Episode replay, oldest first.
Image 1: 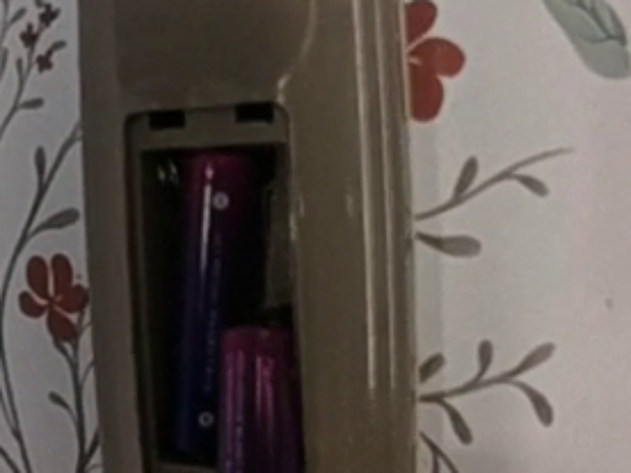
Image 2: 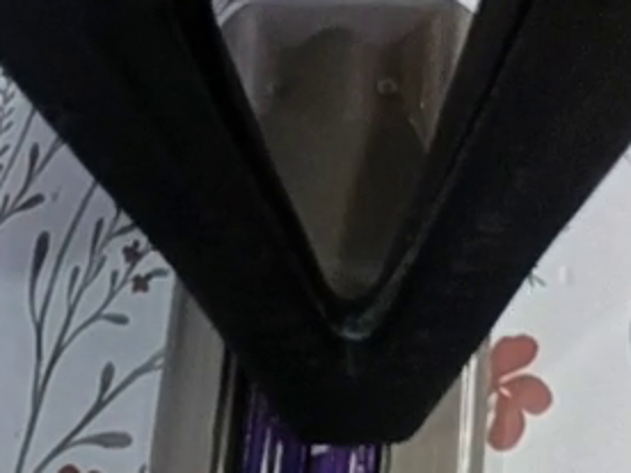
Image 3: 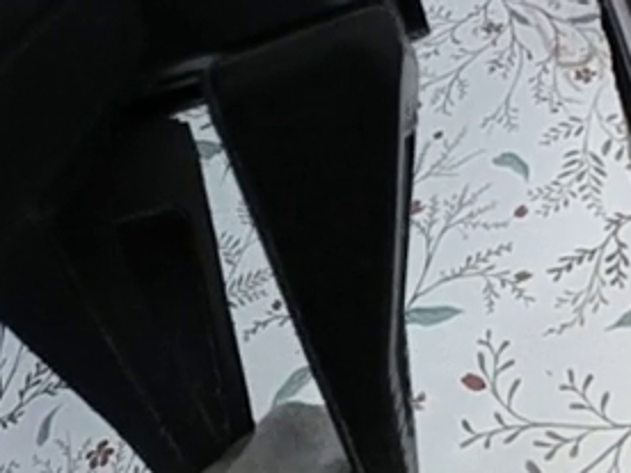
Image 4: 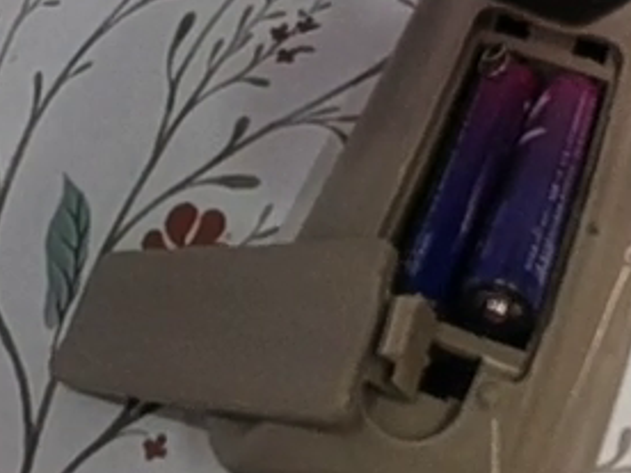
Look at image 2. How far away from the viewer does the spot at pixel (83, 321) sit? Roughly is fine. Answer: 14 centimetres
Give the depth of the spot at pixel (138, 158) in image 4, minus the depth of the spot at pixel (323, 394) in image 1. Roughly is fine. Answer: 3 centimetres
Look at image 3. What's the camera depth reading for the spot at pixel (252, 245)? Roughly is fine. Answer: 42 centimetres
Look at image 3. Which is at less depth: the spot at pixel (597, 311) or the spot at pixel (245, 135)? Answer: the spot at pixel (245, 135)
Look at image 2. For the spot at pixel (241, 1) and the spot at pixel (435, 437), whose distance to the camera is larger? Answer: the spot at pixel (241, 1)
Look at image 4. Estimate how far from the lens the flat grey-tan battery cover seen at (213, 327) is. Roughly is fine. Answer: 10 centimetres
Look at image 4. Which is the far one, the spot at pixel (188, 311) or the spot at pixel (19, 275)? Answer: the spot at pixel (19, 275)
